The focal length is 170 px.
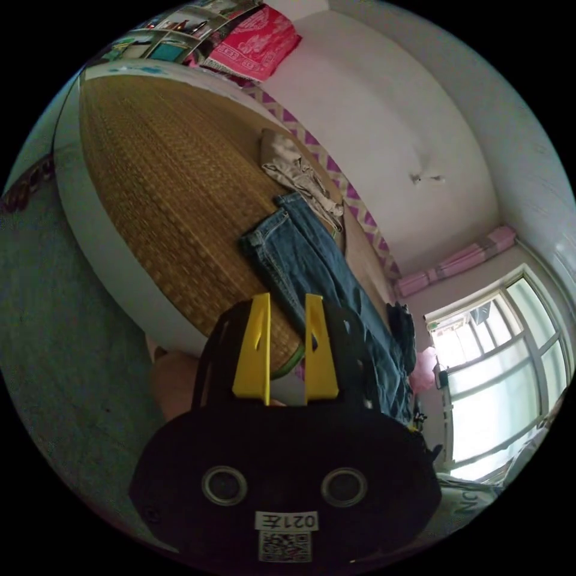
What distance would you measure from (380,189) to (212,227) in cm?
268.9

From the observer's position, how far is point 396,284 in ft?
8.540

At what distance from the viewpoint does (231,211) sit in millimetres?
287

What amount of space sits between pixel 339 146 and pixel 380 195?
93.4cm

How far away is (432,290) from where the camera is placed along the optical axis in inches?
86.28

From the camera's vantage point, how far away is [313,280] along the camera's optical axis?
41.1cm

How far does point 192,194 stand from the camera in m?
0.228

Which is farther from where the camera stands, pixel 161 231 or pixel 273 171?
pixel 273 171

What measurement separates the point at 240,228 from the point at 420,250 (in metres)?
3.185

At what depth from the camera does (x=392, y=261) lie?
2.659 m

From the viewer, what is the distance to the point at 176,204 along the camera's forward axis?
19.8 centimetres

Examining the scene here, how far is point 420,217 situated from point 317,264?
9.161 ft

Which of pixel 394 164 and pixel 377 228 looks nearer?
pixel 394 164

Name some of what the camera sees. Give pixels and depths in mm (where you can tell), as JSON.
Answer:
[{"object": "jeans", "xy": [312, 258], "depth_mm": 436}, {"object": "bed", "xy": [150, 180]}, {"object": "folded garment", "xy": [294, 171], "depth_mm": 497}]

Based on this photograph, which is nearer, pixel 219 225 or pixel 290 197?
pixel 219 225

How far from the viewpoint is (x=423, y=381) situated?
4.532 feet

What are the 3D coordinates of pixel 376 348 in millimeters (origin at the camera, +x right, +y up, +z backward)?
(356, -222, -635)

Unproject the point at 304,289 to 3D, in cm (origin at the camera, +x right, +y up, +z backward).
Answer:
(2.9, 1.2, -36.7)
